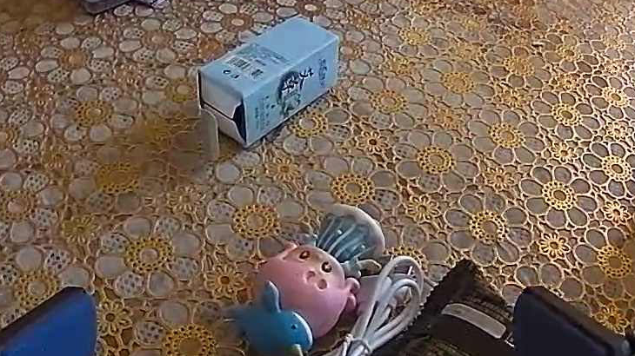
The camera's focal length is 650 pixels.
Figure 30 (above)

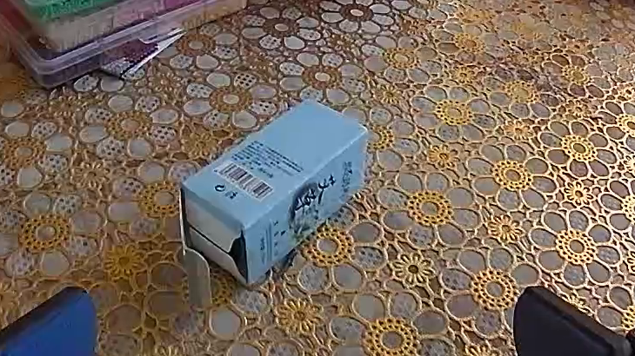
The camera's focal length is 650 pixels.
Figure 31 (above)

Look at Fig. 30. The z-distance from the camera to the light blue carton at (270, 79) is 11.8 inches.
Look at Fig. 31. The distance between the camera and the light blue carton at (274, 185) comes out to 8.7 inches.
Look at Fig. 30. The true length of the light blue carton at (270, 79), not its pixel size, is 3.2 inches.
